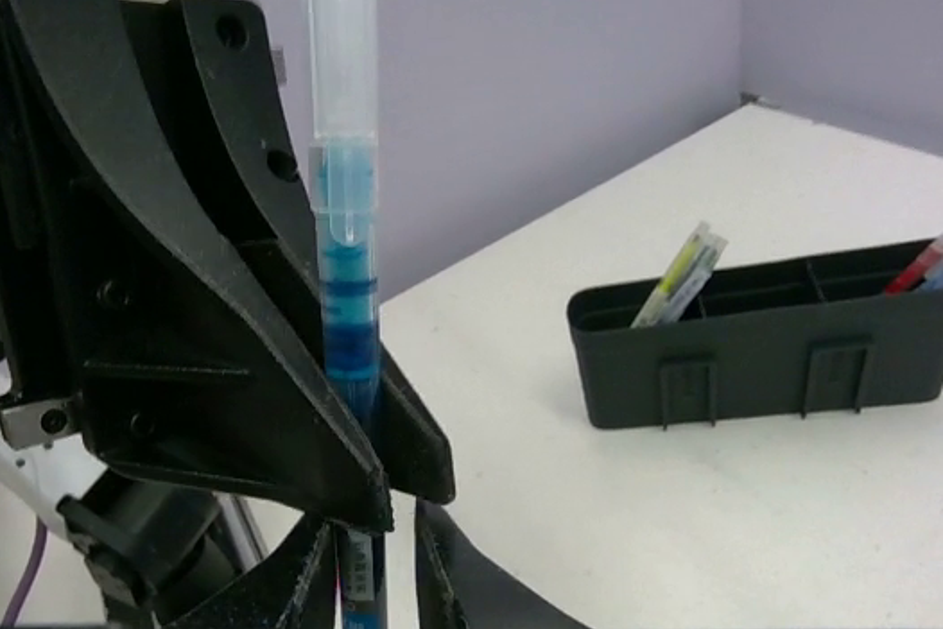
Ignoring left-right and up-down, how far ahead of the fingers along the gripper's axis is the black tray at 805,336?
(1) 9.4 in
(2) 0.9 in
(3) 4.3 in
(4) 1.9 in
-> (1) 9.4 in
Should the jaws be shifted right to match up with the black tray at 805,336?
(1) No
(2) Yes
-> (2) Yes
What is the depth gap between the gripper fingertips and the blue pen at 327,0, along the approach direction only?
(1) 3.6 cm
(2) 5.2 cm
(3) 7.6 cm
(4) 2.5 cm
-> (4) 2.5 cm
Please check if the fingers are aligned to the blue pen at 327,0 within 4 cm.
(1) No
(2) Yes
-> (1) No
